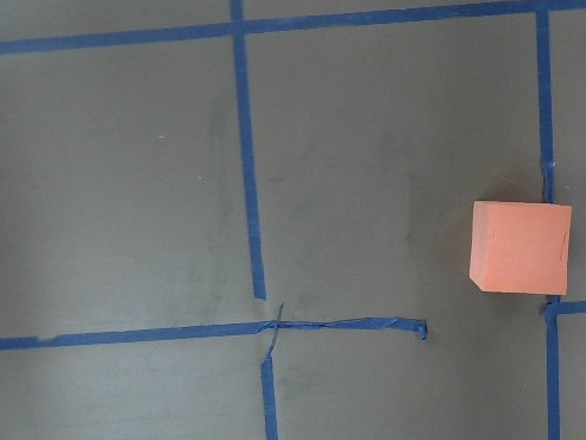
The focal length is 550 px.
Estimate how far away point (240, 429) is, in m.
0.467
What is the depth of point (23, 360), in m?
0.464
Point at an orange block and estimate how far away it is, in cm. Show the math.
Location: (518, 256)
Edge pixels: (472, 244), (567, 250)
Size in the image = √((567 - 472)² + (250 - 244)²) = 95 px
Physical size ≈ 6.9 cm
Depth = focal length · physical size / size in the image = 550 · 6.9 / 95 = 39.9 cm
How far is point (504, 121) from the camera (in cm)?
43.2
